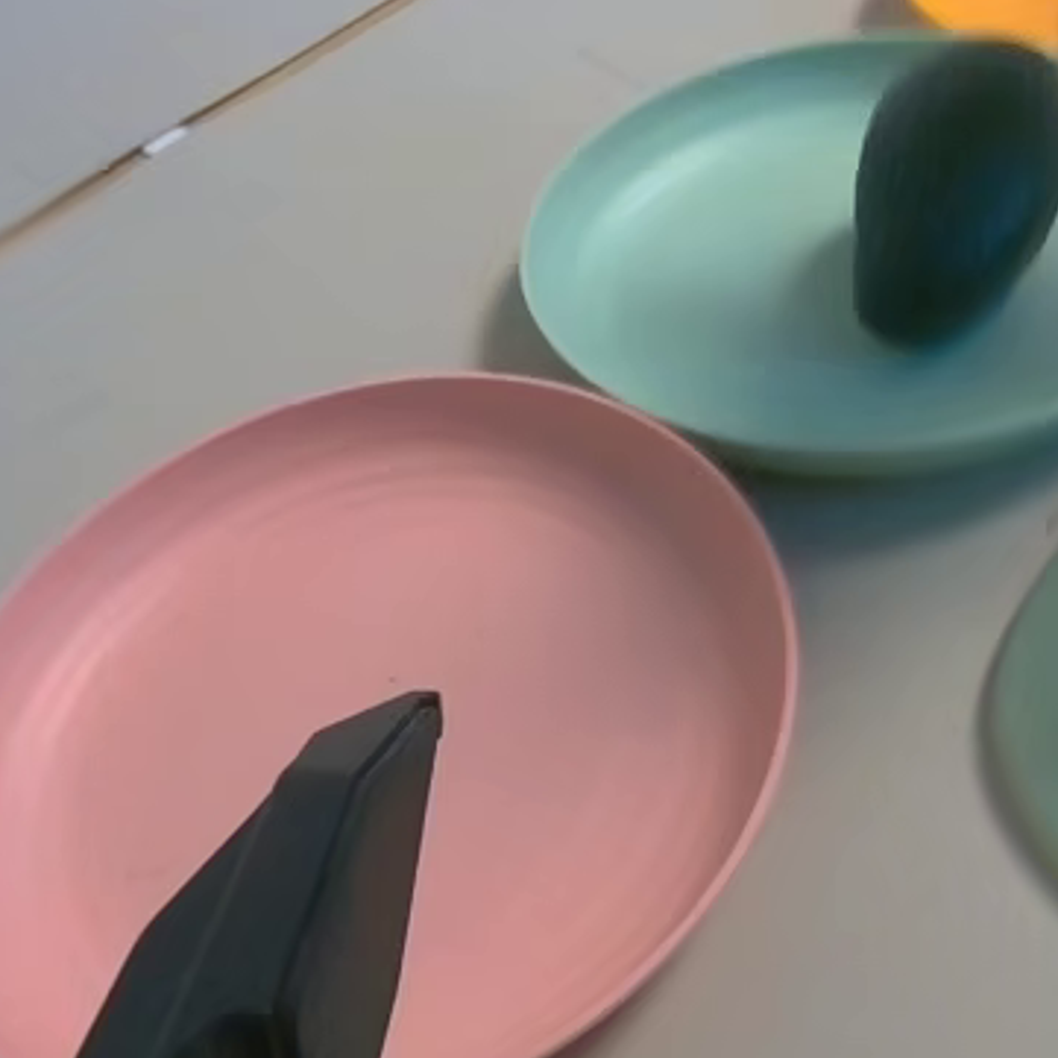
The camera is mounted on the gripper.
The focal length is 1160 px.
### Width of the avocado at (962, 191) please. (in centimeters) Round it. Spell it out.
Five centimetres

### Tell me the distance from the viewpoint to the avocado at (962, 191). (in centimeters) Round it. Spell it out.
Twenty-seven centimetres

